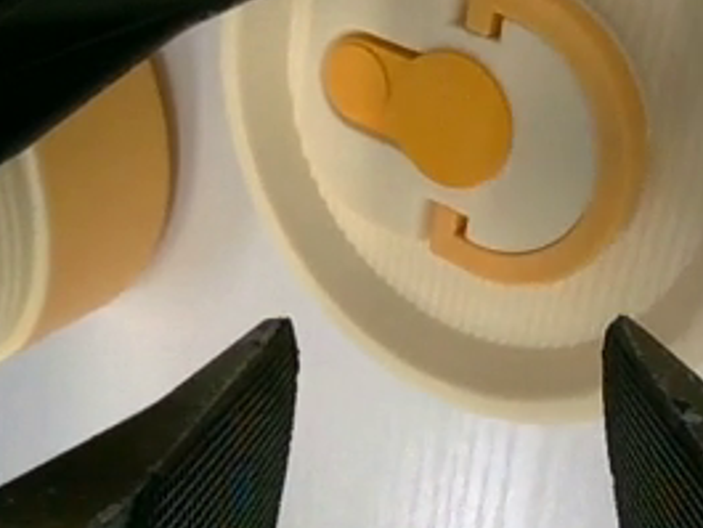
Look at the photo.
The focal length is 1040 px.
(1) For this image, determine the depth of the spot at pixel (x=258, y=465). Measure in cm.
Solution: Looks like 12.2 cm.
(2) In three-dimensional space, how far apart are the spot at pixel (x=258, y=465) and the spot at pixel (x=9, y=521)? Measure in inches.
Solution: Around 1.7 in.
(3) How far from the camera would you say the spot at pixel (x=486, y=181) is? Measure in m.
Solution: Depth: 0.177 m.
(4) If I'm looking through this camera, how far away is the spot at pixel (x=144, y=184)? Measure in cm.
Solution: I'd say 25.4 cm.
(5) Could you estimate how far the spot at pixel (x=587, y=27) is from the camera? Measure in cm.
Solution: Depth: 15.5 cm.
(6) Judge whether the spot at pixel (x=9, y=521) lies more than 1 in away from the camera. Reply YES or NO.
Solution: YES
